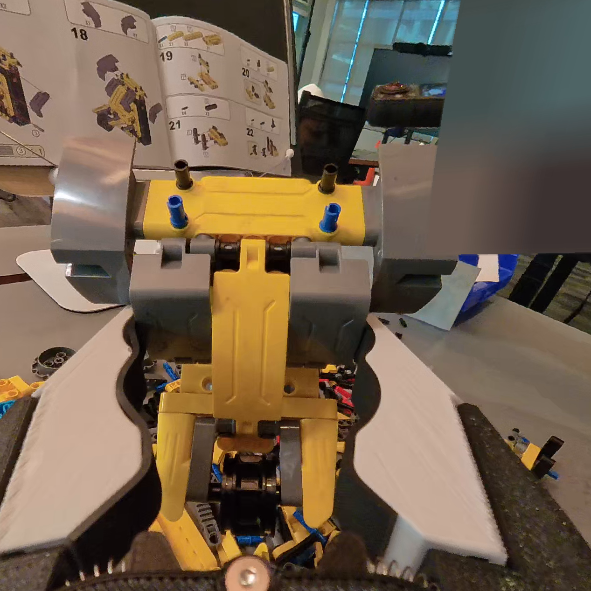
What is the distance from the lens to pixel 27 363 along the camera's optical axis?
0.29 meters

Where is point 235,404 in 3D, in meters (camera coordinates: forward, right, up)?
(0.119, -0.021, -0.037)

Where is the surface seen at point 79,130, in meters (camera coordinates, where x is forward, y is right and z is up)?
(0.312, -0.182, 0.134)

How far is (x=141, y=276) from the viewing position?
108 millimetres

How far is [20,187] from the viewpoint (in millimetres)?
291

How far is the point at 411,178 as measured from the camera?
0.406 feet

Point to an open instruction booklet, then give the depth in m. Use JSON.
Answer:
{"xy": [77, 64], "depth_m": 0.312}

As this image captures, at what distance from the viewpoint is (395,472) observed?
7.0cm

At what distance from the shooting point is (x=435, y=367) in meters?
0.44

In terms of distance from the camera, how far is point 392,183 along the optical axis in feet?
0.41

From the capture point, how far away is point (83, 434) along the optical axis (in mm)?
71

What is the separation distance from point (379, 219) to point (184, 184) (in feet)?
0.21
